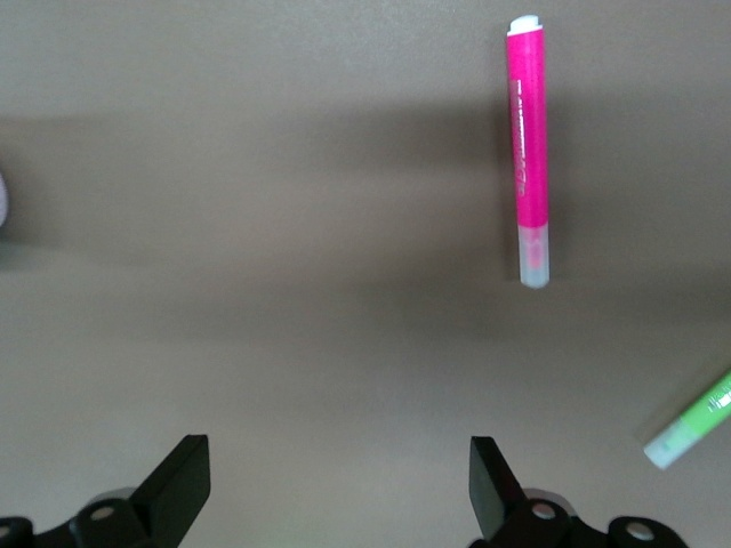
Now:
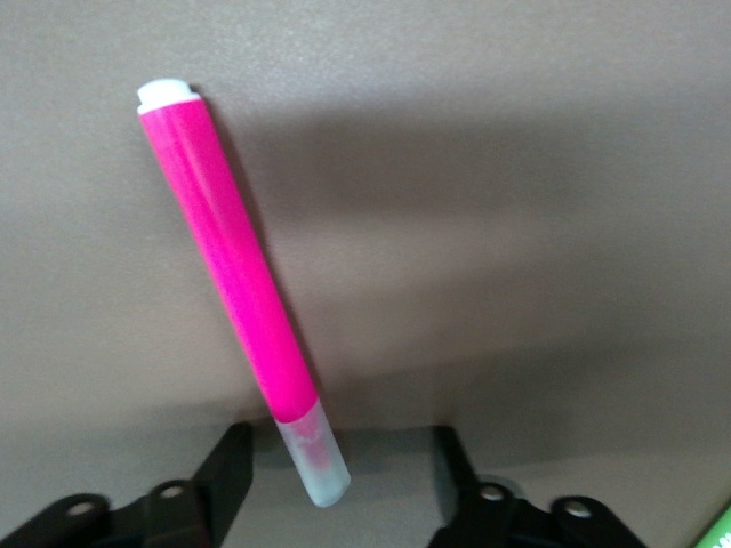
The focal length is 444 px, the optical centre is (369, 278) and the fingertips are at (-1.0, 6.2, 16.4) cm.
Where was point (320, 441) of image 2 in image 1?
[540, 246]
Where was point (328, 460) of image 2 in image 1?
[541, 261]
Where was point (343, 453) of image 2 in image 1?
[549, 262]
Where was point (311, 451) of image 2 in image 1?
[534, 253]
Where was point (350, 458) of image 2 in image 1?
[550, 265]
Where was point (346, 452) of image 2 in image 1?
[550, 263]
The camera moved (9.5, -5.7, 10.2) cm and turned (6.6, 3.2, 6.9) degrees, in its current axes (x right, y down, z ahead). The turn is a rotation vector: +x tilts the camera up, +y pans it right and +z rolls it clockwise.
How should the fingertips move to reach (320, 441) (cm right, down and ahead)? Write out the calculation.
Match in image 1: (540, 246)
Lens distortion: small
With the camera's turn undone = (540, 246) rotated by (-6.6, -3.2, -6.9) degrees = (510, 279)
Disparity in x = 510 − 320 = 190 px
Pixels from centre = 510 − 369 = 141 px
Depth = (focal length × move right − pixels from centre × move ahead) ÷ disparity = (444 × 9.5 − 141 × 10.2) ÷ 190 = (4218 − 1438.2) ÷ 190 = 2779.8 ÷ 190 = 14.6 cm
Right of the camera = (x − centre x) × depth ÷ focal length = (320 − 369) × 14.6 ÷ 444 = -1.6 cm
Down from the camera = (y − centre y) × depth ÷ focal length = (441 − 278) × 14.6 ÷ 444 = 5.4 cm
Offset = (right, down, depth) − fingertips = (-1.6, 5.4, 14.6) − (-1.0, 6.2, 16.4) = (-0.6, -0.8, -1.8) cm
Between the fingers? maybe
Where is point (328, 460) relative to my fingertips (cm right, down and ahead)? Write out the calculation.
Match in image 1: (541, 261)
Lens distortion: small
With the camera's turn undone = (541, 261) rotated by (-6.6, -3.2, -6.9) degrees = (513, 293)
Disparity in x = 513 − 328 = 185 px
Pixels from centre = 513 − 369 = 144 px
Depth = (focal length × move right − pixels from centre × move ahead) ÷ disparity = (444 × 9.5 − 144 × 10.2) ÷ 185 = (4218 − 1468.8) ÷ 185 = 2749.2 ÷ 185 = 14.9 cm
Right of the camera = (x − centre x) × depth ÷ focal length = (328 − 369) × 14.9 ÷ 444 = -1.4 cm
Down from the camera = (y − centre y) × depth ÷ focal length = (460 − 278) × 14.9 ÷ 444 = 6.1 cm
Offset = (right, down, depth) − fingertips = (-1.4, 6.1, 14.9) − (-1.0, 6.2, 16.4) = (-0.4, -0.1, -1.5) cm
Between the fingers? yes
